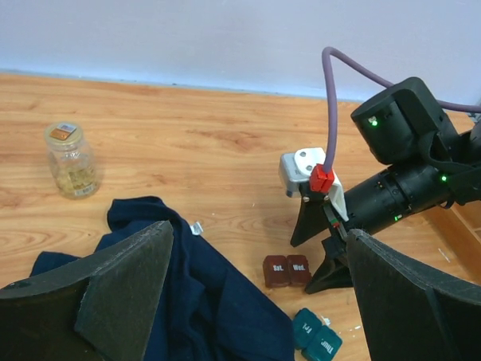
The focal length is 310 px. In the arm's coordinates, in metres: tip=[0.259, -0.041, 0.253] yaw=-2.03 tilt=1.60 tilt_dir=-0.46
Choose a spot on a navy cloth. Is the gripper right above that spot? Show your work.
Navy cloth: at (218, 330)
Where the gripper would land: (212, 350)
Error right in the image ~ 0.003 m
Error up in the image ~ 0.017 m
Image right, in the arm's axes = (cos(yaw), sin(yaw)) = (cos(-2.03), sin(-2.03)) = (-0.443, -0.896)
Image up, in the arm's axes = (-sin(yaw), cos(yaw)) = (0.896, -0.443)
Move = error right * image right + error up * image up = 0.003 * (-0.443, -0.896) + 0.017 * (0.896, -0.443) = (0.014, -0.010) m
New position = tip + move = (0.259, -0.041) + (0.014, -0.010) = (0.273, -0.051) m
Distance to move = sqrt(0.014**2 + (-0.010)**2) = 0.017 m
Lined up (within 0.02 m)? 0.017 < 0.02, so yes
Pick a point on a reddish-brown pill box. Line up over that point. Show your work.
Reddish-brown pill box: at (276, 275)
Where the gripper would land: (212, 350)
Error right in the image ~ 0.070 m
Error up in the image ~ 0.098 m
Image right, in the arm's axes = (cos(yaw), sin(yaw)) = (cos(-2.03), sin(-2.03)) = (-0.443, -0.896)
Image up, in the arm's axes = (-sin(yaw), cos(yaw)) = (0.896, -0.443)
Move = error right * image right + error up * image up = 0.070 * (-0.443, -0.896) + 0.098 * (0.896, -0.443) = (0.057, -0.106) m
New position = tip + move = (0.259, -0.041) + (0.057, -0.106) = (0.316, -0.147) m
Distance to move = sqrt(0.057**2 + (-0.106)**2) = 0.120 m
Lined up already (within 0.02 m)? 0.120 >= 0.02, so no
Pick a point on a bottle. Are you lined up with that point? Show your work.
Bottle: at (69, 153)
Where the gripper would land: (212, 350)
Error right in the image ~ -0.196 m
Error up in the image ~ 0.187 m
Image right, in the arm's axes = (cos(yaw), sin(yaw)) = (cos(-2.03), sin(-2.03)) = (-0.443, -0.896)
Image up, in the arm's axes = (-sin(yaw), cos(yaw)) = (0.896, -0.443)
Move = error right * image right + error up * image up = -0.196 * (-0.443, -0.896) + 0.187 * (0.896, -0.443) = (0.254, 0.093) m
New position = tip + move = (0.259, -0.041) + (0.254, 0.093) = (0.513, 0.052) m
Distance to move = sqrt(0.254**2 + 0.093**2) = 0.270 m
Lined up (within 0.02 m)? 0.270 >= 0.02, so no
